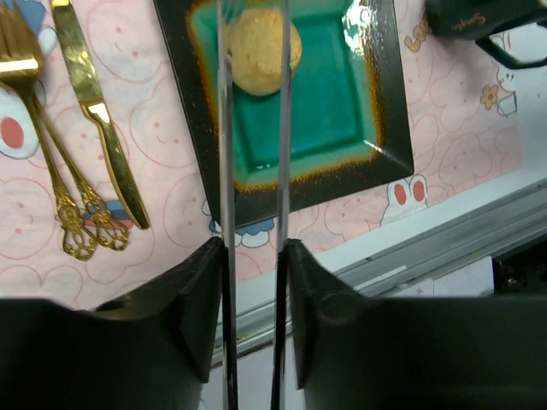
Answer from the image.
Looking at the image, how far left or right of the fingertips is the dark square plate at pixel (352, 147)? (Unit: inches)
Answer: Right by 3.4 inches
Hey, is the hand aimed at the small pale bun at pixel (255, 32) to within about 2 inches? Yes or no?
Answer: Yes
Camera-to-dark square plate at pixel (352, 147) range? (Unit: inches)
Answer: 12.8 inches
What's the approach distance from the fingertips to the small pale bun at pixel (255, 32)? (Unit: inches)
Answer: 6.9 inches
